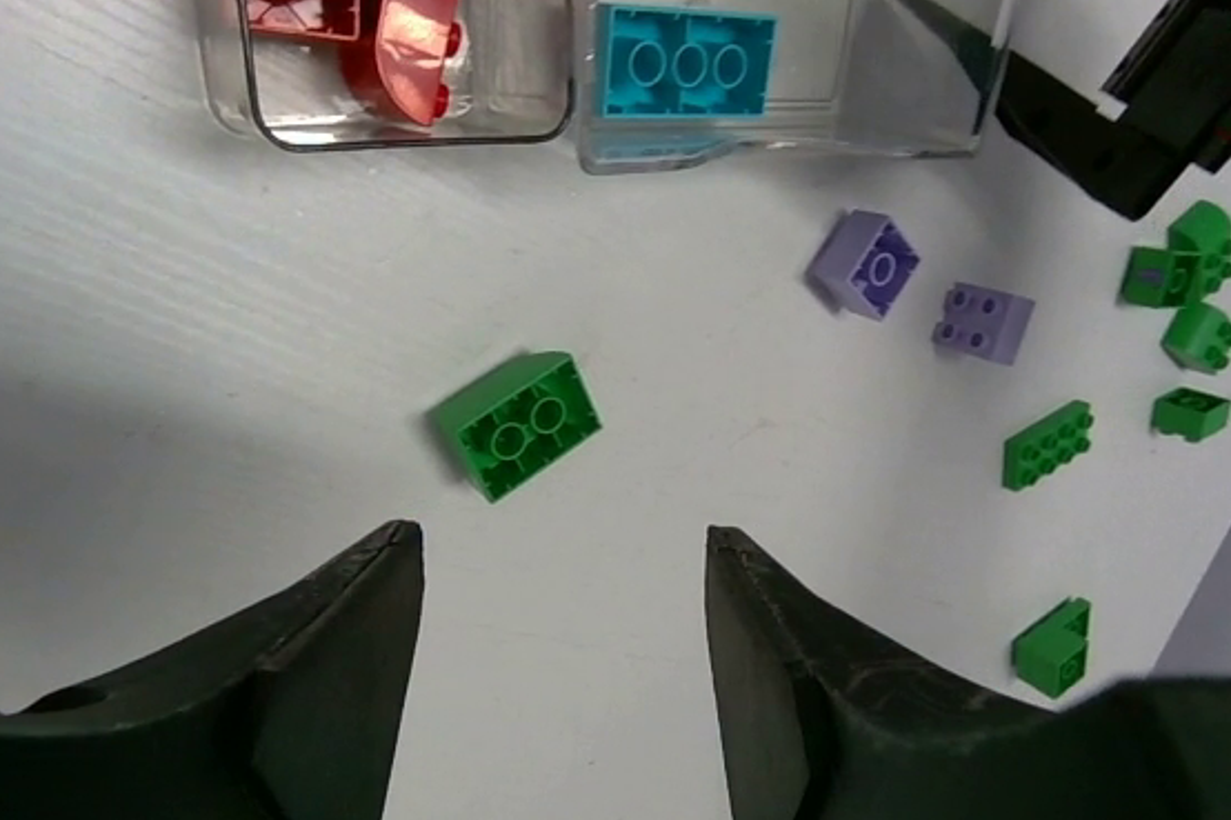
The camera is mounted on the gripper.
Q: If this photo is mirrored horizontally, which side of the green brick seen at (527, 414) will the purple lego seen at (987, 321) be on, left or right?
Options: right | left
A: left
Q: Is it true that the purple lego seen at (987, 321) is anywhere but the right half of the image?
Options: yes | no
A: no
